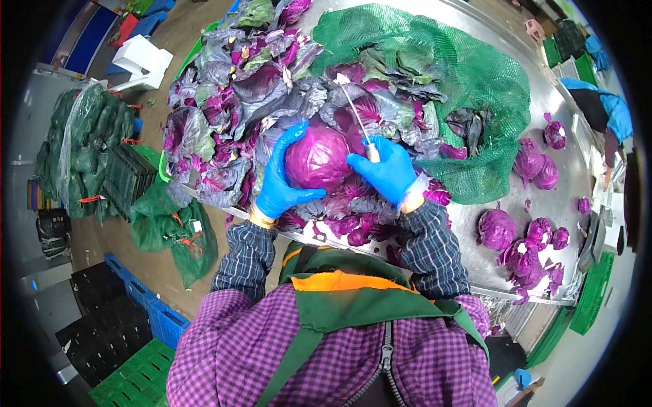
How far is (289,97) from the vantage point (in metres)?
0.49

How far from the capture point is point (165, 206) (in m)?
1.07

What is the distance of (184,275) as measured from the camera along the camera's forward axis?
45.09 inches

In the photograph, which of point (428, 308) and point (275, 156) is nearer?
point (428, 308)

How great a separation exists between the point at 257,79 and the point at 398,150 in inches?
16.23

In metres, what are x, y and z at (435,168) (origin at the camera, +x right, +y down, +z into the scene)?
(0.271, -0.078, 0.449)

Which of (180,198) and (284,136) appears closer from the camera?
(284,136)

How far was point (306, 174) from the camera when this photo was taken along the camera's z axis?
303 millimetres

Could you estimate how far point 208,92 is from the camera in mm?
489

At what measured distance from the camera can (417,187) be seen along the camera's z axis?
0.25m

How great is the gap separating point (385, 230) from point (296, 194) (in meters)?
0.26

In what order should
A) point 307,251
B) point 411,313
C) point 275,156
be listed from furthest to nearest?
point 307,251
point 275,156
point 411,313

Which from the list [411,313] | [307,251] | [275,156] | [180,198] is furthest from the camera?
[180,198]

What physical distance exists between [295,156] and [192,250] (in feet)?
4.27

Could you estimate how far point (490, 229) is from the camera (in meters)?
0.41

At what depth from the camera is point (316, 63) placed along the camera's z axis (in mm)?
472

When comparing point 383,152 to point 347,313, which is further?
point 383,152

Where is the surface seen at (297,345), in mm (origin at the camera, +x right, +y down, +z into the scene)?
(-23, 132, 155)

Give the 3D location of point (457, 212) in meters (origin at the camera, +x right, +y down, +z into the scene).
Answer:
(0.381, 0.033, 0.502)

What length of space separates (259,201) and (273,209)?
30mm

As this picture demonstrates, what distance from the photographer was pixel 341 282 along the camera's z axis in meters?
0.25

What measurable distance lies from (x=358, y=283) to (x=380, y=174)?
0.482 feet

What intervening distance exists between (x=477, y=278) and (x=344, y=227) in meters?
0.48
